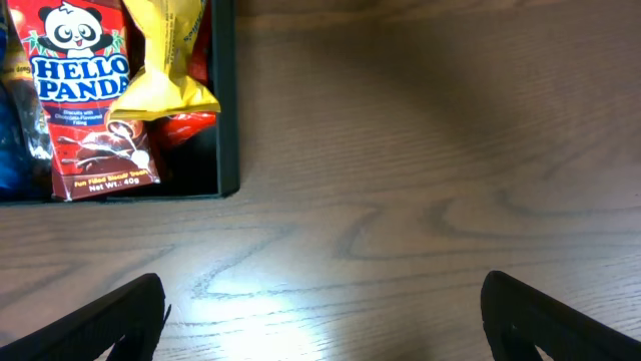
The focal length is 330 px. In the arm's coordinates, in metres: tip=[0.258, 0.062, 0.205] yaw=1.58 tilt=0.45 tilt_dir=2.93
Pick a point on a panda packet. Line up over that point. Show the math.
Panda packet: pixel (70, 30)
Where the gripper would land: (295, 217)
Gap right in the image ≈ -0.141 m
Gap up in the image ≈ 0.125 m
Image right, in the arm's axes = (cos(yaw), sin(yaw)) = (cos(1.58), sin(1.58)) = (-0.009, 1.000)
Image up, in the arm's axes = (-sin(yaw), cos(yaw)) = (-1.000, -0.009)
Move = gap right × image right + gap up × image up = -0.141 × (-0.009, 1.000) + 0.125 × (-1.000, -0.009) = (-0.124, -0.142) m
Goal = tip + move = (0.258, 0.062) + (-0.124, -0.142) = (0.134, -0.080) m
Distance to move = √((-0.124)² + (-0.142)²) = 0.189 m
Lined up before the move (within 0.02 m)? 0.189 ≥ 0.02, so no
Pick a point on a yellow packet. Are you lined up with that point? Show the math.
Yellow packet: pixel (163, 94)
Where the gripper would land: (295, 217)
Gap right in the image ≈ -0.084 m
Gap up in the image ≈ 0.088 m
Image right, in the arm's axes = (cos(yaw), sin(yaw)) = (cos(1.58), sin(1.58)) = (-0.009, 1.000)
Image up, in the arm's axes = (-sin(yaw), cos(yaw)) = (-1.000, -0.009)
Move = gap right × image right + gap up × image up = -0.084 × (-0.009, 1.000) + 0.088 × (-1.000, -0.009) = (-0.087, -0.085) m
Goal = tip + move = (0.258, 0.062) + (-0.087, -0.085) = (0.171, -0.023) m
Distance to move = √((-0.087)² + (-0.085)²) = 0.122 m
Lined up (within 0.02 m)? 0.122 ≥ 0.02, so no
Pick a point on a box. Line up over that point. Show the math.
Box: pixel (207, 154)
Where the gripper would land: (295, 217)
Gap right in the image ≈ -0.080 m
Gap up in the image ≈ 0.059 m
Image right, in the arm's axes = (cos(yaw), sin(yaw)) = (cos(1.58), sin(1.58)) = (-0.009, 1.000)
Image up, in the arm's axes = (-sin(yaw), cos(yaw)) = (-1.000, -0.009)
Move = gap right × image right + gap up × image up = -0.080 × (-0.009, 1.000) + 0.059 × (-1.000, -0.009) = (-0.058, -0.081) m
Goal = tip + move = (0.258, 0.062) + (-0.058, -0.081) = (0.200, -0.019) m
Distance to move = √((-0.058)² + (-0.081)²) = 0.100 m
Lined up before the move (within 0.02 m)? 0.100 ≥ 0.02, so no
